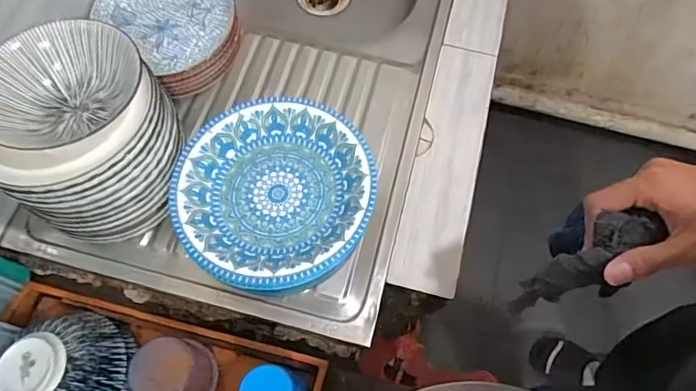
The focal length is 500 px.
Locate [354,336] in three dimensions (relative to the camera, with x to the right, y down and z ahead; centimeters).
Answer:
(0.8, 17.3, 61.2)

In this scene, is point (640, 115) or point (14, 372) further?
point (640, 115)

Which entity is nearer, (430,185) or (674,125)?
(430,185)

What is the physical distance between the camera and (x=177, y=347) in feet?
1.862

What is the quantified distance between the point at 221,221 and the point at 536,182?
1.145m

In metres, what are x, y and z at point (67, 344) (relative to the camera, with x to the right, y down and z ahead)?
(-0.307, 0.163, 0.548)

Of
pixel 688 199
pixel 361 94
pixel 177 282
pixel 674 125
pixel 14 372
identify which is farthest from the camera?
pixel 674 125

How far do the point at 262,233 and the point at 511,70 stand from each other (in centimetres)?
116.7

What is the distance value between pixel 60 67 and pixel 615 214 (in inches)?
22.70

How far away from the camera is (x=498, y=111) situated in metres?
1.536

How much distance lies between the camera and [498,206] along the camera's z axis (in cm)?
146.6

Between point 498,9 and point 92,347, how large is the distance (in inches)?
29.00

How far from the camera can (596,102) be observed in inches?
59.73

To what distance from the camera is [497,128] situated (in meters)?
1.525

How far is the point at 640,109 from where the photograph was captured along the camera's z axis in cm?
150.5

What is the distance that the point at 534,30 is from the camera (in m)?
1.358

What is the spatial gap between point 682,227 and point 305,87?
0.577m

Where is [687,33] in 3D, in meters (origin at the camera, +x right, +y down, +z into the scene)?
(0.849, -0.406, 1.252)

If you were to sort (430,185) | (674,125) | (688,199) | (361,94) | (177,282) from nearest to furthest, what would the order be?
(688,199) → (177,282) → (430,185) → (361,94) → (674,125)

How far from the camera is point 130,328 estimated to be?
634 millimetres

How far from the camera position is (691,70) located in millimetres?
1340

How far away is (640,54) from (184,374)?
4.501 feet

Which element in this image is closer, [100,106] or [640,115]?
[100,106]
